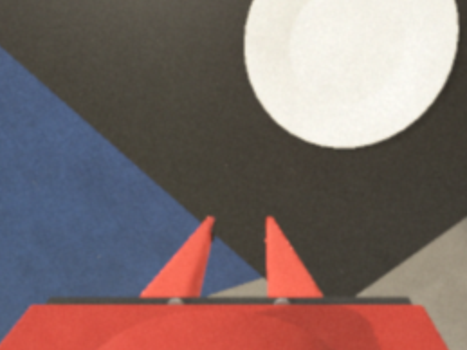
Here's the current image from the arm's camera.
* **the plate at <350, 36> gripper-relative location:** 9.5 centimeters to the right, 8.2 centimeters up and 19.9 centimeters forward
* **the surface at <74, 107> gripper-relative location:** 19.1 centimeters to the left, 1.0 centimeters up and 23.4 centimeters forward
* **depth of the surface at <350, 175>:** 39.0 centimeters
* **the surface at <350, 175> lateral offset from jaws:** 10.7 centimeters to the right
